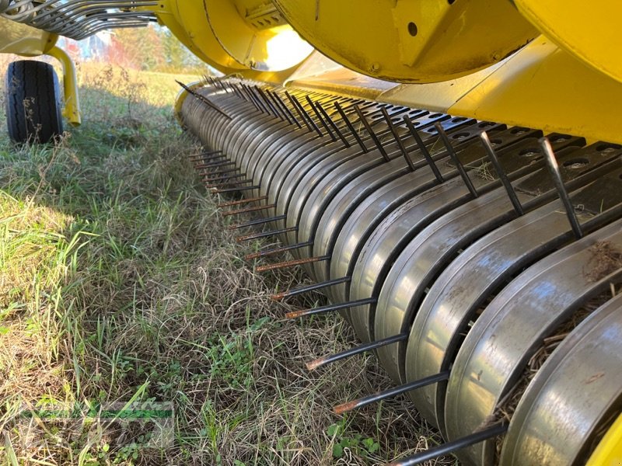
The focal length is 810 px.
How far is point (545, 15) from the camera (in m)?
1.412
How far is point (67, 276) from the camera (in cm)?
254.7
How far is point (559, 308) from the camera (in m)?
1.458
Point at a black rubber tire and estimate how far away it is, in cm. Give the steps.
Pixel: (33, 102)
Edges: (27, 60), (37, 141)
Apparent size = √((37 - 27)² + (141 - 60)²) = 82 px
Real size ≈ 42.0 cm
Depth = focal length × real size / apparent size = 810 × 42.0 / 82 = 414.9 cm
